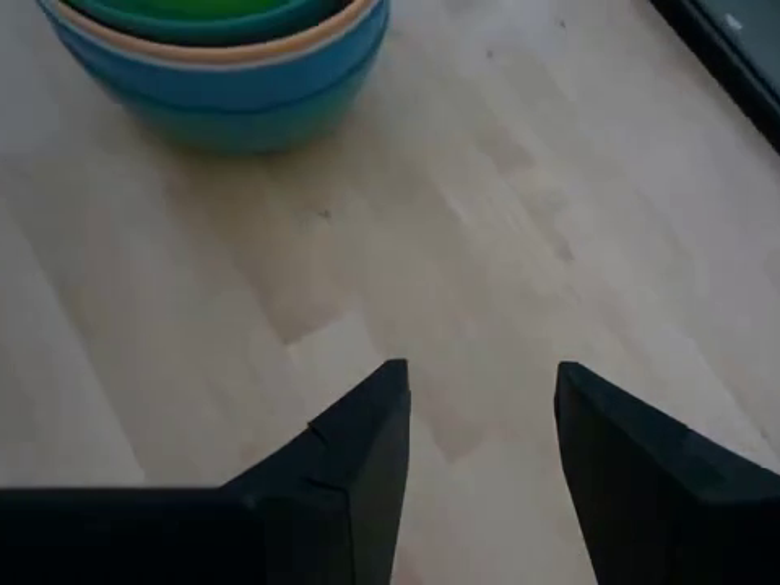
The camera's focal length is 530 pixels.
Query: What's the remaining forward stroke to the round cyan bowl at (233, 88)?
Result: 15.5 centimetres
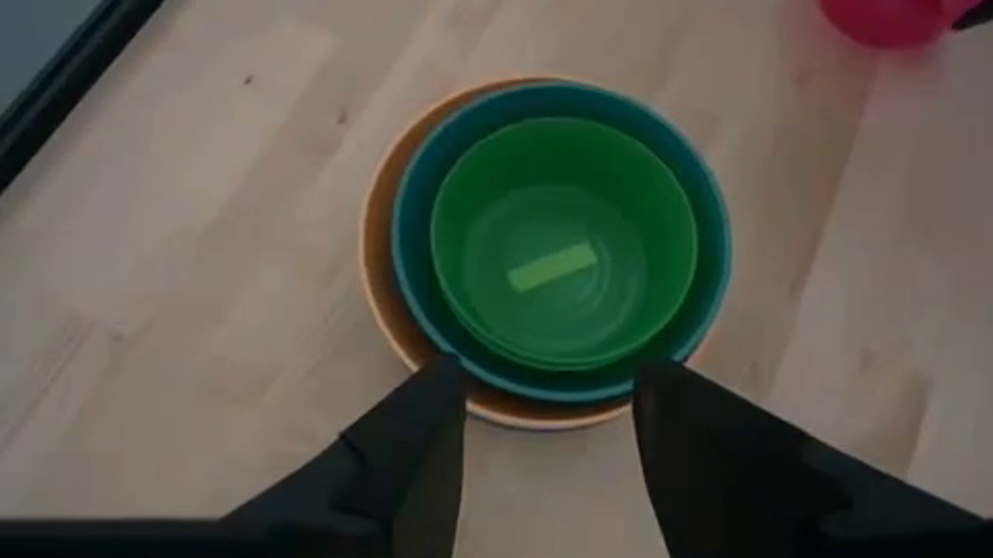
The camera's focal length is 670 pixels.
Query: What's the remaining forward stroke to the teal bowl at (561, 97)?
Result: 23.2 centimetres
